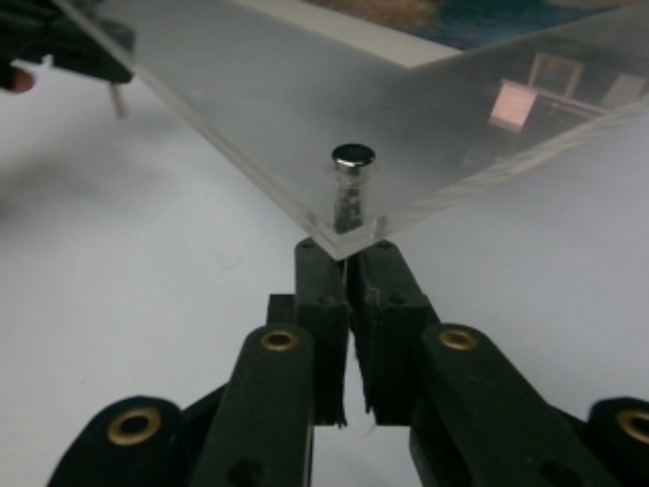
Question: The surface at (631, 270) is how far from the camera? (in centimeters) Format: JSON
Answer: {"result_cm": 16.0}

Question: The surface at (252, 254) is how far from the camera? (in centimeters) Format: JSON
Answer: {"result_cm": 20.4}

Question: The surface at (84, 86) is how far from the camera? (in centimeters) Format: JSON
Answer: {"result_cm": 37.8}

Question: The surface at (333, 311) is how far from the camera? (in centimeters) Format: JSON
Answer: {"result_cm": 7.6}

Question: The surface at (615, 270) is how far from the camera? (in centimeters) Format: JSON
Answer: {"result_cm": 16.1}

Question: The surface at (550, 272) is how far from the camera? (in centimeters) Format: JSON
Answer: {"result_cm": 16.4}

